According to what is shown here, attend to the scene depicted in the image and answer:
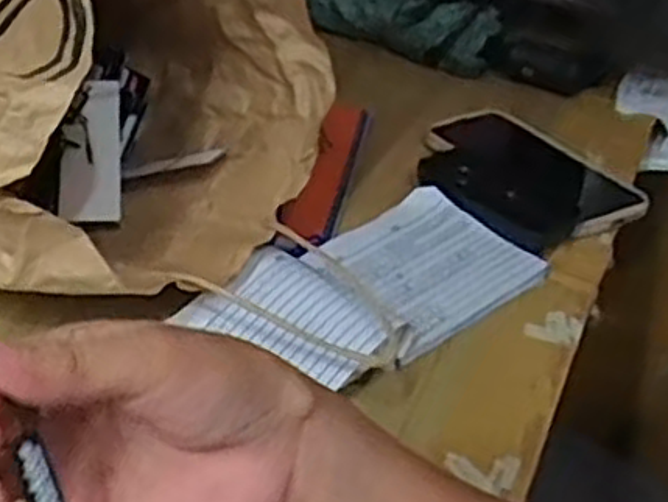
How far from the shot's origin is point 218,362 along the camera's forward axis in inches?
10.58

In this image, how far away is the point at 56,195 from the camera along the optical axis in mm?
589

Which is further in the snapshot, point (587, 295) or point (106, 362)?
point (587, 295)

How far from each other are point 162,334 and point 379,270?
1.122ft

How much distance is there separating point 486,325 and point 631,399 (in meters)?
0.796

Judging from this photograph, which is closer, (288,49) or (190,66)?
(288,49)

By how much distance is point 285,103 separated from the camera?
0.601 meters

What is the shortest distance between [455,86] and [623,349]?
0.522 meters

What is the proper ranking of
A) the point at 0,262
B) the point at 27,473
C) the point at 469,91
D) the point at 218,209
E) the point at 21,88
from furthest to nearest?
the point at 469,91, the point at 218,209, the point at 0,262, the point at 21,88, the point at 27,473

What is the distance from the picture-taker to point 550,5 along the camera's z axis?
2.901 feet

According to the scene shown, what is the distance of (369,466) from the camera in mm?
288

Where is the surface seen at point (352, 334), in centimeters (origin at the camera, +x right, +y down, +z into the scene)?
(0.9, 4.5, 51.0)

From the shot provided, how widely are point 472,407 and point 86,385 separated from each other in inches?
12.18

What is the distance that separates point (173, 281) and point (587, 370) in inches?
35.52

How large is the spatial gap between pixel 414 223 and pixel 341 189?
68mm

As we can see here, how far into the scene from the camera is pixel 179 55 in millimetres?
644

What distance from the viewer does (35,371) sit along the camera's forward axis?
0.776ft

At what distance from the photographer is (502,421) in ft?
1.683

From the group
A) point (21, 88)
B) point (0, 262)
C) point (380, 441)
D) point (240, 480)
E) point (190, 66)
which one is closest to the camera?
point (240, 480)

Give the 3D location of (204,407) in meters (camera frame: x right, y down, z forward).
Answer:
(-0.036, 0.044, 0.261)

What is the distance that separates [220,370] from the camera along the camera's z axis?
26.7 cm

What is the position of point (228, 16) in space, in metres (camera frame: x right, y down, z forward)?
(-0.066, -0.144, 0.590)

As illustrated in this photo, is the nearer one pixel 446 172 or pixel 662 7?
pixel 446 172
